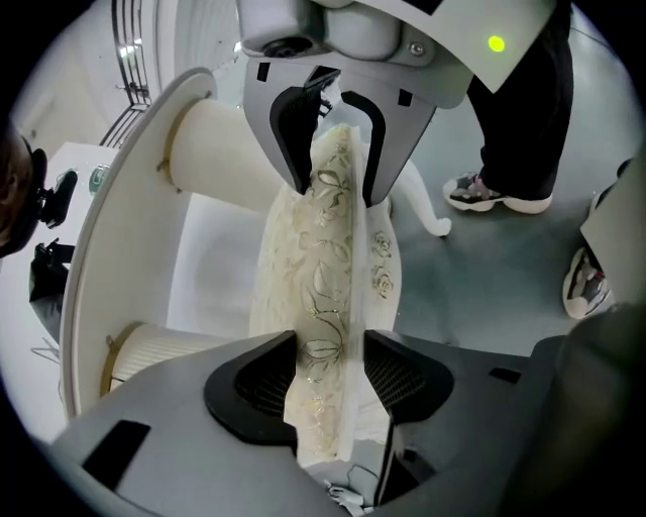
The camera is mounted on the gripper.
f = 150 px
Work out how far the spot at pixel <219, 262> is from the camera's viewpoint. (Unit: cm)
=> 64.1 cm
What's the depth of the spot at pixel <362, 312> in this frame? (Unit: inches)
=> 3.7 in
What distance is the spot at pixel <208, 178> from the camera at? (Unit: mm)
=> 307 mm
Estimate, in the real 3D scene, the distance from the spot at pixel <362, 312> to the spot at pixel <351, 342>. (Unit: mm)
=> 20 mm
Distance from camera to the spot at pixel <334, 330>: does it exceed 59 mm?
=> Yes
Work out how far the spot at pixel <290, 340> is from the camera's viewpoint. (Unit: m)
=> 0.081 m
